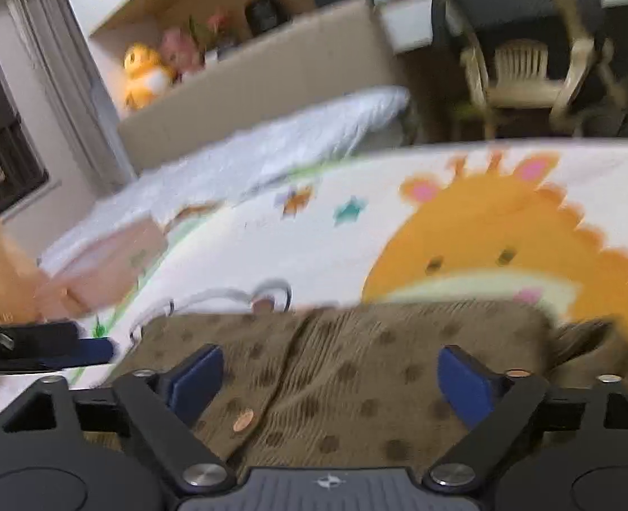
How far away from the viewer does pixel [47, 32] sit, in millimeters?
Approximately 1664 mm.
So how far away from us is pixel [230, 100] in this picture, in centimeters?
The camera is 111.0 cm from pixel [230, 100].
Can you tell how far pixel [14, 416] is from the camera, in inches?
It's about 2.7 in away.
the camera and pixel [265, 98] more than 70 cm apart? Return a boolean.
true
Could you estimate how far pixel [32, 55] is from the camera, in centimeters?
186.2 cm or so.
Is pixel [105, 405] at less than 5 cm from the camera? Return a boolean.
false
